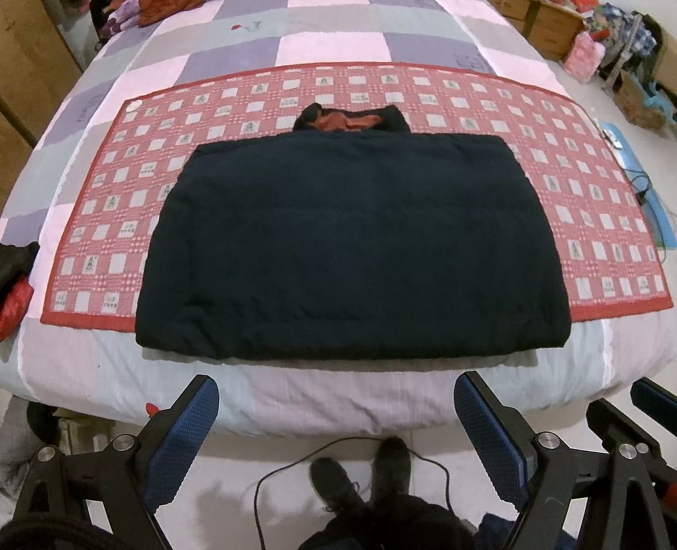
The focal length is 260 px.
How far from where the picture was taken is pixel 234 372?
13.09 inches

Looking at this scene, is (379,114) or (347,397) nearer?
(347,397)

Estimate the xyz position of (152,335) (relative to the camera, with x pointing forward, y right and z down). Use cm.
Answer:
(30.8, -25.6, 7.6)

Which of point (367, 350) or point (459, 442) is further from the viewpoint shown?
point (459, 442)

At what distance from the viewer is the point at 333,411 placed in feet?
1.068

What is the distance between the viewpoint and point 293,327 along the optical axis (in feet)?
1.030

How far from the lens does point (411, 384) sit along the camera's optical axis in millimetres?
324

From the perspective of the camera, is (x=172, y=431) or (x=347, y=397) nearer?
(x=172, y=431)

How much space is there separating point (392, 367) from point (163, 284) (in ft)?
1.105

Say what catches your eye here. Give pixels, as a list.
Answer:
- red checked mat (593, 203)
- dark jacket (351, 250)

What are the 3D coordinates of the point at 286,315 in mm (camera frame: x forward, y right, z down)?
(317, -57, 41)

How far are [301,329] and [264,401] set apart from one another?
119 mm

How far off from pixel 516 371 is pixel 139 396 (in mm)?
578

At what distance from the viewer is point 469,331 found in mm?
291

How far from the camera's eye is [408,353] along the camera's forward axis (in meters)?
0.302

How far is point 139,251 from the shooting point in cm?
38.8

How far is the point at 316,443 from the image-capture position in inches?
28.80

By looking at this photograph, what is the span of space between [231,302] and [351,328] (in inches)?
6.10
